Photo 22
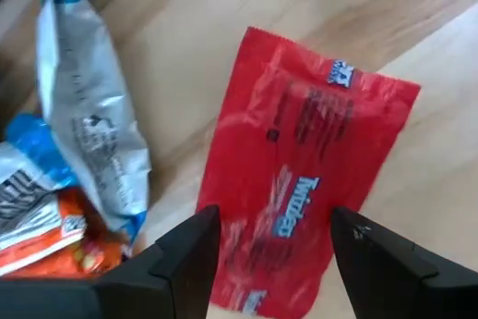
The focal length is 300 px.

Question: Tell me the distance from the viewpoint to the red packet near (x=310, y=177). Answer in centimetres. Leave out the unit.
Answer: 10.2

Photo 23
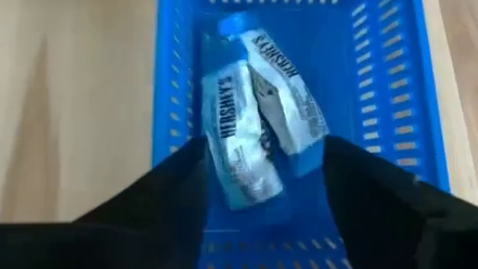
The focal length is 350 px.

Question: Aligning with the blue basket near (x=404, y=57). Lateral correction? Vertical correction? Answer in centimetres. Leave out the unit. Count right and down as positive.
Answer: (6.4, -1.4)

